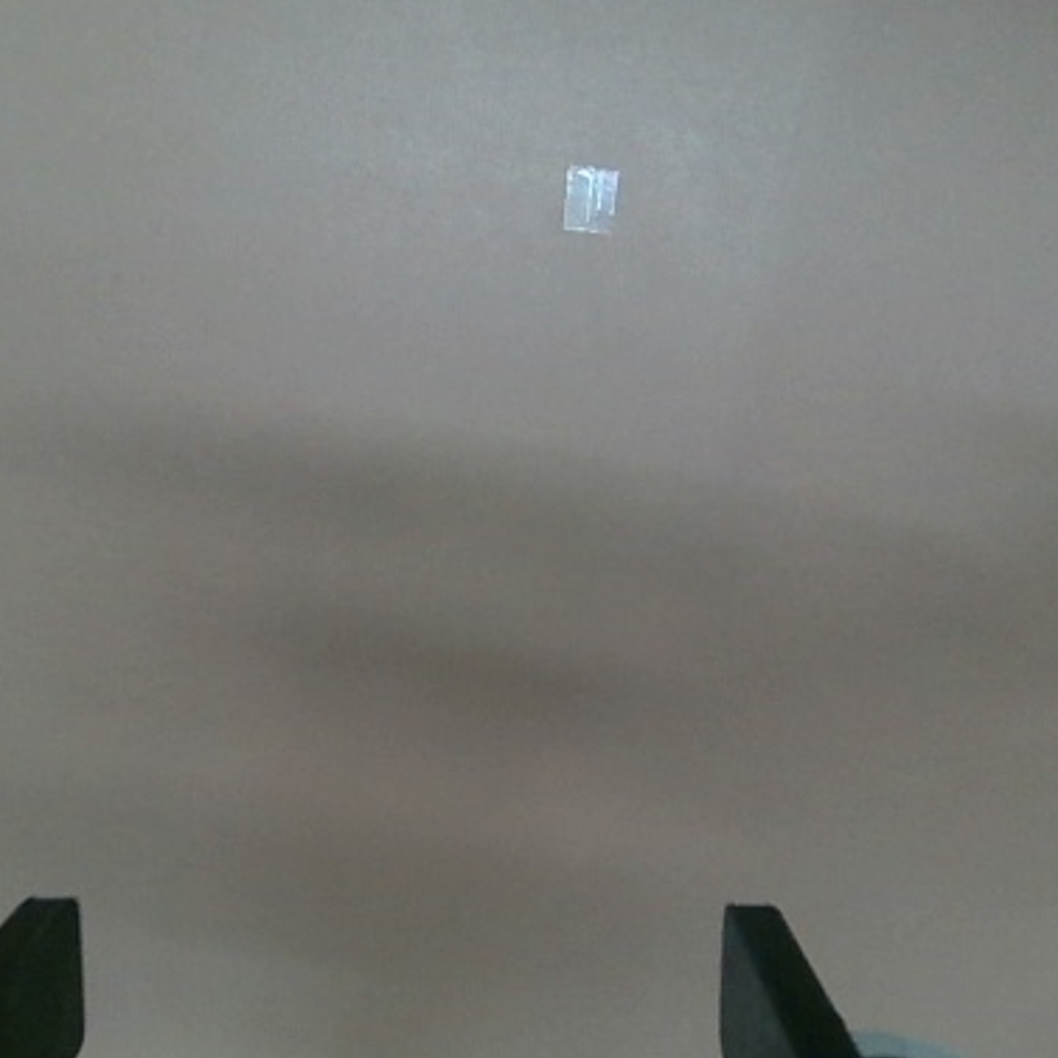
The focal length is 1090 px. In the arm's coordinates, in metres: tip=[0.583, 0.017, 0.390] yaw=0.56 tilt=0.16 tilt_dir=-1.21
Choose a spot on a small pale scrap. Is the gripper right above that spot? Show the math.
Small pale scrap: pixel (587, 181)
Where the gripper would land: (478, 449)
Offset right in the picture ≈ 0.054 m
Offset up in the picture ≈ 0.130 m
Picture right, in the arm's axes = (cos(yaw), sin(yaw)) = (cos(0.56), sin(0.56)) = (0.847, 0.531)
Picture up, in the arm's axes = (-sin(yaw), cos(yaw)) = (-0.531, 0.847)
Move = offset right × picture right + offset up × picture up = 0.054 × (0.847, 0.531) + 0.130 × (-0.531, 0.847) = (-0.023, 0.139) m
Goal = tip + move = (0.583, 0.017) + (-0.023, 0.139) = (0.560, 0.156) m
Length of the move = √((-0.023)² + 0.139²) = 0.141 m
Lined up (within 0.02 m)? 0.141 ≥ 0.02, so no
